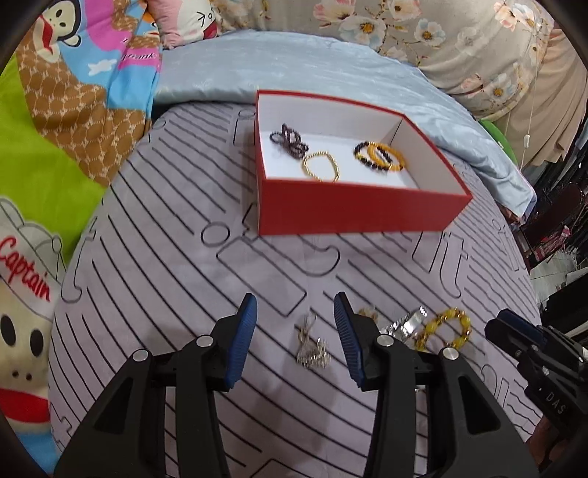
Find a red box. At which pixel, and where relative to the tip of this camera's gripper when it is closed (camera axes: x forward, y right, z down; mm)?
(353, 211), offset (54, 50, -58)

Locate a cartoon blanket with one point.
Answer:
(66, 121)

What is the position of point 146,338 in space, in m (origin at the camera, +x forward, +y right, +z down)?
(0.130, -0.110, 0.074)

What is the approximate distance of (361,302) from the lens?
0.588ft

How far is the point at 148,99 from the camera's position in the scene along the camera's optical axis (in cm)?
27.2

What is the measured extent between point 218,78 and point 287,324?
1.321 ft

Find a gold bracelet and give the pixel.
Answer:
[321,167]

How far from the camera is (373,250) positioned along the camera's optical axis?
0.687ft

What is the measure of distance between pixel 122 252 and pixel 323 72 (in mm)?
531

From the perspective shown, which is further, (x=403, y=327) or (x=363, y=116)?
(x=363, y=116)

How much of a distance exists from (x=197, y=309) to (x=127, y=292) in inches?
2.53

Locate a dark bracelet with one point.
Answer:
[380,158]

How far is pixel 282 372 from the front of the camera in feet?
0.460

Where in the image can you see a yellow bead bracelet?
(445, 327)

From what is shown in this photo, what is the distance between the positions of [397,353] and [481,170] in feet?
2.035

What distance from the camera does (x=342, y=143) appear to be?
0.306 meters

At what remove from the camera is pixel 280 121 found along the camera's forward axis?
28.3 cm

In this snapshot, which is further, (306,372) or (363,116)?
(363,116)

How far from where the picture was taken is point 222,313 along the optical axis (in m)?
0.155

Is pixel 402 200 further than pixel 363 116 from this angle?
No

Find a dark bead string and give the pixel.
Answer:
(289, 142)

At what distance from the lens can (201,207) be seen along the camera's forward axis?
202 millimetres

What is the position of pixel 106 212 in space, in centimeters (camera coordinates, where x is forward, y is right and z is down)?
(17.5, -19.6, -2.8)
